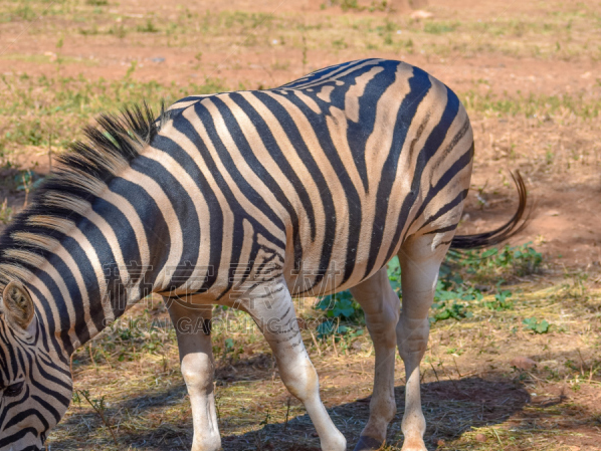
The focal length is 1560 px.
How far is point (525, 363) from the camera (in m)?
11.437
